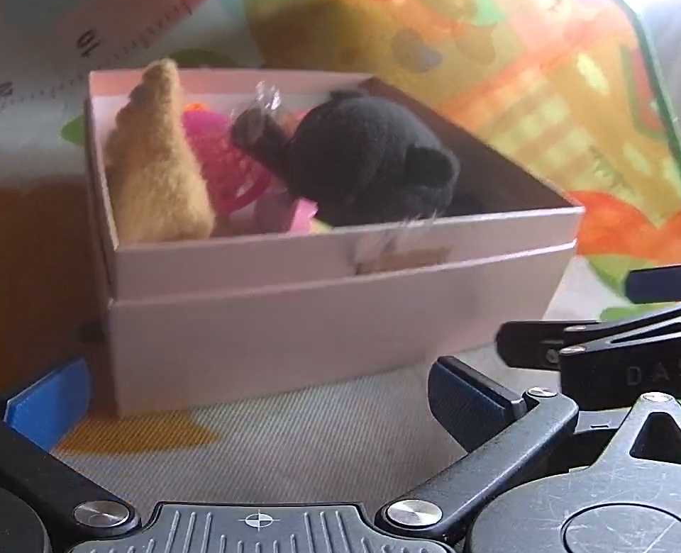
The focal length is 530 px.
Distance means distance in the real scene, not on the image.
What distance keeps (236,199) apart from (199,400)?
8.6cm

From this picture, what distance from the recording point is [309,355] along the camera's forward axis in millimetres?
180

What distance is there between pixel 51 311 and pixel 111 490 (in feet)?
0.295

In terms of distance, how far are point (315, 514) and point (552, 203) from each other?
0.192 m

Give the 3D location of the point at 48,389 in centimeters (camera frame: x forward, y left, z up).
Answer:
(10.6, 6.6, -2.7)

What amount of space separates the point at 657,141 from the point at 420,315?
32.9 cm

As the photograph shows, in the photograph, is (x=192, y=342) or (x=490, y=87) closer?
(x=192, y=342)

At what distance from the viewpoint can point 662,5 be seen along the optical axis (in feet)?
2.922

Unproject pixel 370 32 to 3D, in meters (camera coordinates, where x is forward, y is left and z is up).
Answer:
(0.370, -0.027, 0.182)

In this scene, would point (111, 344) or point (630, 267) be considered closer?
point (111, 344)

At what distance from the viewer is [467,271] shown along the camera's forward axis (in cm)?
19.1

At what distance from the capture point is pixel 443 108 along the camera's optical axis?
37.9 centimetres

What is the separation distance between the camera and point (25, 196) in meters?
0.257

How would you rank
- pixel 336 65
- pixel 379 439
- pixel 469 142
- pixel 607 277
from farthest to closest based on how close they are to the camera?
pixel 336 65, pixel 607 277, pixel 469 142, pixel 379 439

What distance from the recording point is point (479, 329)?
0.716ft

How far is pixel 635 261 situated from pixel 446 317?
0.205 metres

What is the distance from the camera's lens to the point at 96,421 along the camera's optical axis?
15.9 centimetres

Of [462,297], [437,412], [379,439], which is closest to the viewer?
[437,412]

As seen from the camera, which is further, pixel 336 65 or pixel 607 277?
pixel 336 65

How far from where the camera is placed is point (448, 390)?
131 mm

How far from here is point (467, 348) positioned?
222mm

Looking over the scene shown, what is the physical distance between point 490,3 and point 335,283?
1.091 feet

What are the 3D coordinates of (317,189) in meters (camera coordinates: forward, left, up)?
(0.213, 0.009, 0.035)
